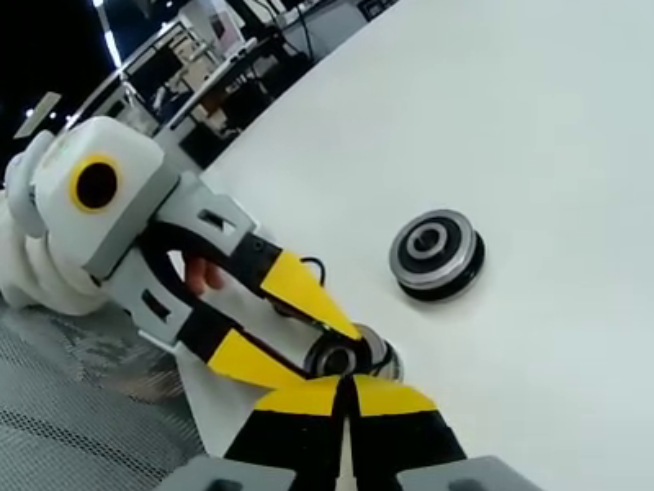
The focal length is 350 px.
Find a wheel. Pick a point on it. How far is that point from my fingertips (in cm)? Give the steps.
Where the fingertips would meet: pixel (346, 373), depth ≈ 12.5 cm
Wheel: pixel (435, 254), depth ≈ 14.2 cm
Ahead = object depth − fingertip depth = 14.2 − 12.5 = 1.7 cm
Right of the fingertips ≈ 3.8 cm
Down from the fingertips ≈ -4.5 cm
Total distance = √(ahead² + right² + down²) = √(1.7² + 3.8² + (-4.5)²) = 6.1 cm
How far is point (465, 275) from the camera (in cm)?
13.8
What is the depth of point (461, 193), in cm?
18.6
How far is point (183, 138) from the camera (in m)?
3.43
